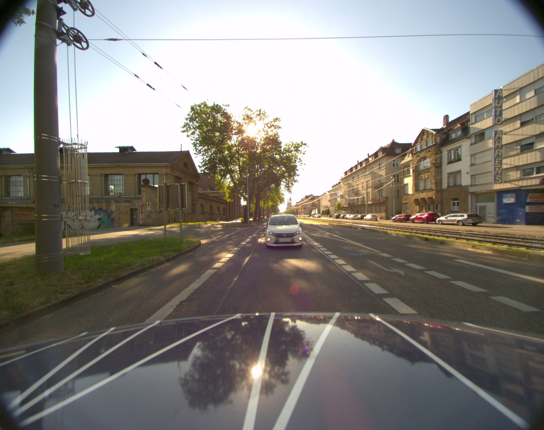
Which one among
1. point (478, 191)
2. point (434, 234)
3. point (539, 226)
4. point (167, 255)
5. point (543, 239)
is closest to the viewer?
point (167, 255)

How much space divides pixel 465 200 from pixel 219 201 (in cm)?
4494

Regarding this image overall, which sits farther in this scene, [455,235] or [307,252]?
[455,235]

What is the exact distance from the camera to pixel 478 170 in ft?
81.9

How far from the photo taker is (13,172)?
2560cm

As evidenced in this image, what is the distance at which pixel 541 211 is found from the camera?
20286mm

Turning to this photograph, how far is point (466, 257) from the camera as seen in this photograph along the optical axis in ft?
20.9

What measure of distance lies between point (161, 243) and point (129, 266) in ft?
12.5

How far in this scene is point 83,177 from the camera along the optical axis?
16.8 ft

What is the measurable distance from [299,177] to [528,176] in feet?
103

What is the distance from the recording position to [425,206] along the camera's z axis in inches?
1325

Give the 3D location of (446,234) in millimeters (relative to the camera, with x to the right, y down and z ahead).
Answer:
(12834, 1449, 14051)

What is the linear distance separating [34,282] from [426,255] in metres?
11.2

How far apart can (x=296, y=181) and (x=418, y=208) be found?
76.9ft

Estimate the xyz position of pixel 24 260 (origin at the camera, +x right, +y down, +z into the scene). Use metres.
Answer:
(-7.79, 1.43, 6.02)

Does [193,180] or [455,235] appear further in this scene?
[193,180]

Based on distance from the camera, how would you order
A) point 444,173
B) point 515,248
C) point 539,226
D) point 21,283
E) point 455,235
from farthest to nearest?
point 444,173 → point 539,226 → point 455,235 → point 515,248 → point 21,283

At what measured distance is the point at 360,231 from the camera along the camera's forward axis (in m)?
15.2

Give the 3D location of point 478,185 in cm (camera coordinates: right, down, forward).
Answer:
(2688, -380, 2489)

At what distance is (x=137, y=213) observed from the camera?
69.6ft

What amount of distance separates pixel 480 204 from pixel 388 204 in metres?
21.3

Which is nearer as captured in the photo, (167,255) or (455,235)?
(167,255)

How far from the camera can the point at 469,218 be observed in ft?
72.0
